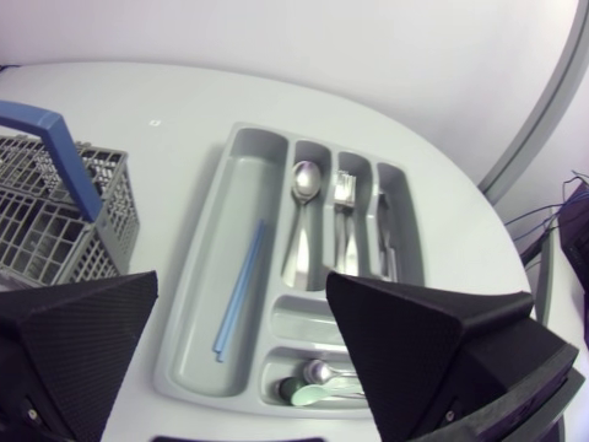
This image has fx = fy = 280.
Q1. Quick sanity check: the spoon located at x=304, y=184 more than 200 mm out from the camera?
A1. yep

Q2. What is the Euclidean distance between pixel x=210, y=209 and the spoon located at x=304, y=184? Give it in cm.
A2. My estimate is 15.4 cm.

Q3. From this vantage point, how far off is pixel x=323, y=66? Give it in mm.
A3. Approximately 609 mm.

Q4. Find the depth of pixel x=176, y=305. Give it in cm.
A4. 22.9 cm.

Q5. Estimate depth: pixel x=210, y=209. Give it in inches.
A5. 11.4 in from the camera.

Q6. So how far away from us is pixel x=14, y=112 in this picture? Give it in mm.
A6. Approximately 95 mm.

